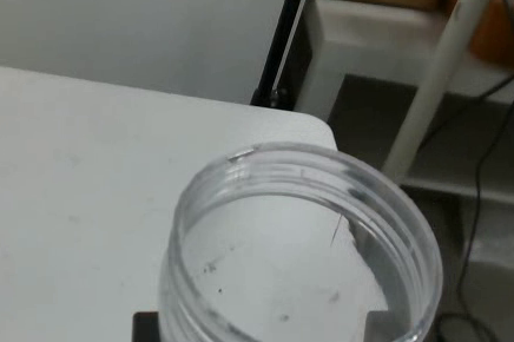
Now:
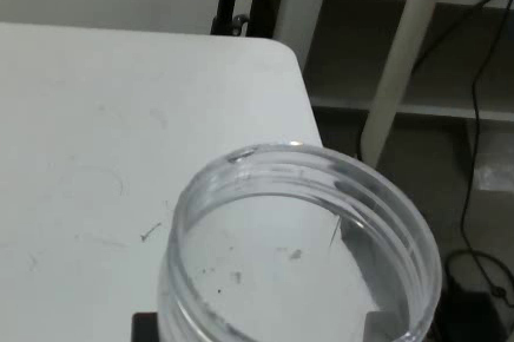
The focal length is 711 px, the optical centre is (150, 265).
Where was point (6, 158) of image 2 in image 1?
[98, 200]
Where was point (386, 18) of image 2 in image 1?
[397, 99]
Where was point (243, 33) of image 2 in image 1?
[280, 107]
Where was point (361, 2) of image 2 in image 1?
[375, 84]
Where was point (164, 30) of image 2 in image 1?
[204, 96]
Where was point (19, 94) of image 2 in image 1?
[106, 148]
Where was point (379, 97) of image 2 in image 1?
[390, 170]
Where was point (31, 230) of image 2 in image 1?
[121, 261]
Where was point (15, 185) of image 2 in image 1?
[107, 223]
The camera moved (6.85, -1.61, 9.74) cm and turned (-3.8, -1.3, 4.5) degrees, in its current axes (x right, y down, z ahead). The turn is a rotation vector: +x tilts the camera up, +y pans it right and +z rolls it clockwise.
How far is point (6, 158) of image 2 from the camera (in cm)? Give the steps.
In image 1: (98, 200)
Lens distortion: small
Corrected for the turn = (98, 200) rotated by (3.8, 1.3, -4.5) degrees = (107, 156)
Disparity in x = 107 - 6 = 101 px
Pixels from centre = 107 - 150 = -43 px
Depth = (focal length * move right - pixels from centre * move ahead) / disparity = (711 * 6.85 - (-43) * 9.74) / 101 = (4870.35 - (-418.82)) / 101 = 5289.17 / 101 = 52.4 cm
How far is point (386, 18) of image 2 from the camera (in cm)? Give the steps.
In image 1: (397, 99)
Lens distortion: small
Corrected for the turn = (397, 99) rotated by (3.8, 1.3, -4.5) degrees = (404, 27)
Disparity in x = 404 - 386 = 18 px
Pixels from centre = 404 - 150 = 254 px
Depth = (focal length * move right - pixels from centre * move ahead) / disparity = (711 * 6.85 - 254 * 9.74) / 18 = (4870.35 - 2473.96) / 18 = 2396.39 / 18 = 133.1 cm
